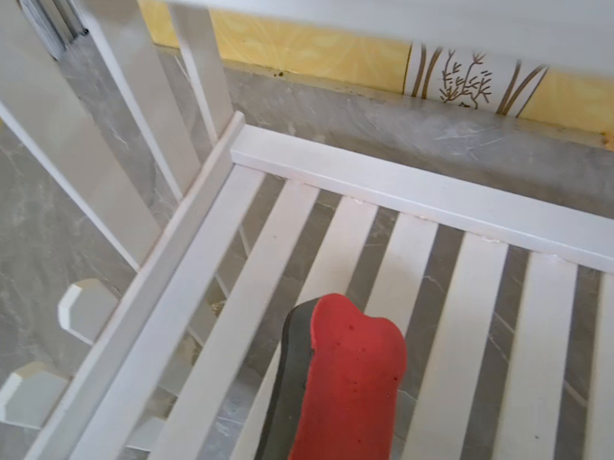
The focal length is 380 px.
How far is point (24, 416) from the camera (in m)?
0.141
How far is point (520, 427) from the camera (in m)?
0.148
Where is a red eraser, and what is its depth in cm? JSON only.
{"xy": [347, 423], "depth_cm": 11.0}
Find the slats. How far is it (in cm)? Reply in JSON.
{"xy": [538, 406], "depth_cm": 15.0}
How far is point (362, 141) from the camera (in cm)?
38.9
